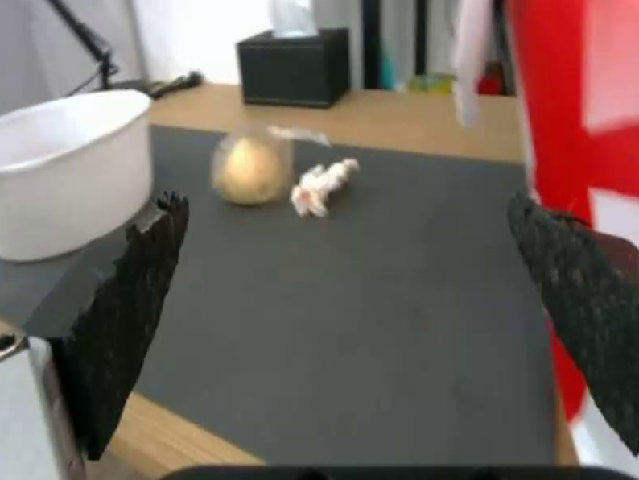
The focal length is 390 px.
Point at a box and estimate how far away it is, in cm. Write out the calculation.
Location: (294, 70)
Endpoints: (240, 71), (349, 67)
Size in pixels = sqrt((349 - 240)^2 + (71 - 67)^2) = 109 px
Actual size: about 21.7 cm
Depth = focal length * actual size / size in pixels = 390 * 21.7 / 109 = 77.6 cm
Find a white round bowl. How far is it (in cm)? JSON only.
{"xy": [51, 175], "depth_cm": 38.3}
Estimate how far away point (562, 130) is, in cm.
17.6
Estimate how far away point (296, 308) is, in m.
0.332
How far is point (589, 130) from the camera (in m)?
0.161
